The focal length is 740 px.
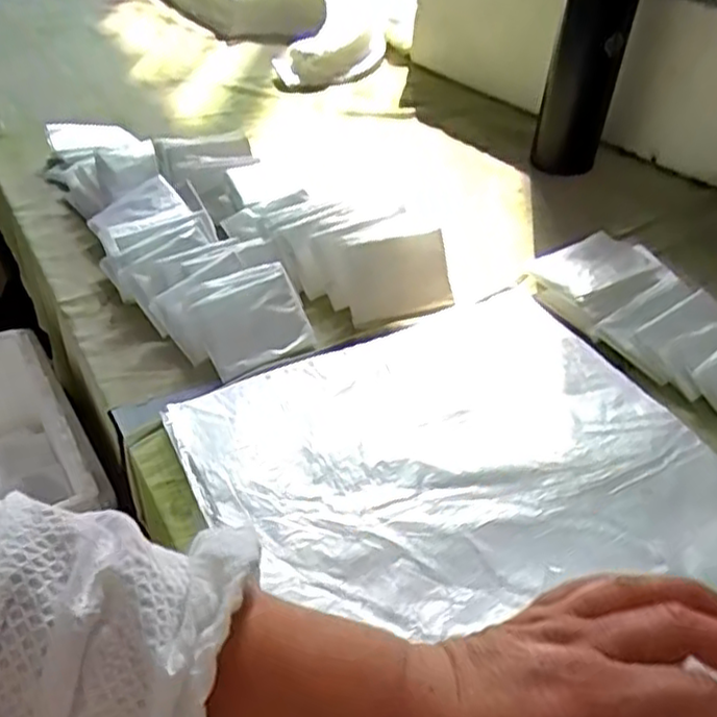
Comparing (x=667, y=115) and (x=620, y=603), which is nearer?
(x=620, y=603)

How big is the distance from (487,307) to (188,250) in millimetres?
255

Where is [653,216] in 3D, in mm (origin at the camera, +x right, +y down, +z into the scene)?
(272, -129, 747)

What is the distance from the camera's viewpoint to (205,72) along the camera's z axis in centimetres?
105.8

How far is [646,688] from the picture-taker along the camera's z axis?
0.887 ft

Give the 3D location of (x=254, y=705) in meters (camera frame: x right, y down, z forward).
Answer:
(-0.042, 0.143, 0.288)

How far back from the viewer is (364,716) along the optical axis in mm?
282

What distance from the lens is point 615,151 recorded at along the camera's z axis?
851 millimetres

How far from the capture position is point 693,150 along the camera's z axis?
0.79 meters

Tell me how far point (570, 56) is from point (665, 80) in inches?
4.00

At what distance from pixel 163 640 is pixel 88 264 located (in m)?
0.50

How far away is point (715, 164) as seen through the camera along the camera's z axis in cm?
77.4

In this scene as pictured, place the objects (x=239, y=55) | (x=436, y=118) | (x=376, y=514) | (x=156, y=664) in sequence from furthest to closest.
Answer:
(x=239, y=55) → (x=436, y=118) → (x=376, y=514) → (x=156, y=664)

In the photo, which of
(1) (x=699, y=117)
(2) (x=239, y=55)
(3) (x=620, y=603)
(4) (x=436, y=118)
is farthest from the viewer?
(2) (x=239, y=55)

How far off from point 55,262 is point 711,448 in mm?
564

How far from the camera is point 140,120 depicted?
1.03 meters

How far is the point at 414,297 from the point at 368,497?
0.21 metres

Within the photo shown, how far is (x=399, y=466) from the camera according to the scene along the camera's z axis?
0.49 m

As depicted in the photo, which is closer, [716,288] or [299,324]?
[299,324]

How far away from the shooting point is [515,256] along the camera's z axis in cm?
68.0

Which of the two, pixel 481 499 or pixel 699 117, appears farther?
pixel 699 117

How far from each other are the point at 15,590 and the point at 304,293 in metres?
0.42

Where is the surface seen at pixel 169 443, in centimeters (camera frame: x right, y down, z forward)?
(-13.4, 6.0, 50.7)
